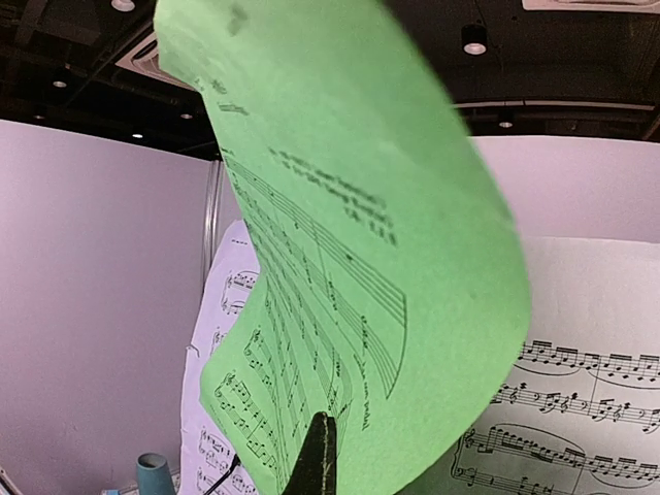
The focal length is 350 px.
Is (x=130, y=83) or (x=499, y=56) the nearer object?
(x=499, y=56)

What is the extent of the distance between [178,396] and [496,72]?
3052mm

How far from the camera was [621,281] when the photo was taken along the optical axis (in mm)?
107

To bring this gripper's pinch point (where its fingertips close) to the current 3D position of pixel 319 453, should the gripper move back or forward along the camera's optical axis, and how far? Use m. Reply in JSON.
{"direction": "back", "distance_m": 0.023}

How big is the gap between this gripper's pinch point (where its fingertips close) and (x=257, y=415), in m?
0.107

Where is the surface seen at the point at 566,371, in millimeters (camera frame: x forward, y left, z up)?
(118, -98, -53)

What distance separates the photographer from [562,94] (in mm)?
2274

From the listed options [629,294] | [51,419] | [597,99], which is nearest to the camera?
[629,294]

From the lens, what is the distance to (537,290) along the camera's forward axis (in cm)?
13.1

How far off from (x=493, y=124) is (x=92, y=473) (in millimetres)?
3491

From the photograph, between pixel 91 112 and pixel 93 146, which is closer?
pixel 93 146

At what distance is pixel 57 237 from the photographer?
0.628 meters

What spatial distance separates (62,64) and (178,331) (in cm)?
304.0

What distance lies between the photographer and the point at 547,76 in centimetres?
230.9

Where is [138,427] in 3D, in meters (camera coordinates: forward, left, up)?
(0.810, 0.554, -0.522)

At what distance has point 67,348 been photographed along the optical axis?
650 millimetres

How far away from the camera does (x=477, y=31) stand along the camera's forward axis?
185.3cm

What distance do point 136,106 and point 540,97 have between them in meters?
4.015

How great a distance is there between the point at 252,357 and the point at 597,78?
3277mm

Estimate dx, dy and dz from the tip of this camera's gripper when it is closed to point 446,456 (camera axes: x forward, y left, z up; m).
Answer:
(0.049, -0.053, -0.049)

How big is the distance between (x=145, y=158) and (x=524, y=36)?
2.437 meters

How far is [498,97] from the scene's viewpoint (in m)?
2.556

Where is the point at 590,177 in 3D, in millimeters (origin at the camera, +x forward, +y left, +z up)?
(475, -435, 113)

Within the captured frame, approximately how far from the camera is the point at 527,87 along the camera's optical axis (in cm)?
240.8

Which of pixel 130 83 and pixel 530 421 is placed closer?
pixel 530 421

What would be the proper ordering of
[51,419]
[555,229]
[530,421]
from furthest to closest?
[51,419] > [555,229] > [530,421]

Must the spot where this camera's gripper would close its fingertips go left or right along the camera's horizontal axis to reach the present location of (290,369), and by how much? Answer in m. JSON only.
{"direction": "left", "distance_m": 0.020}
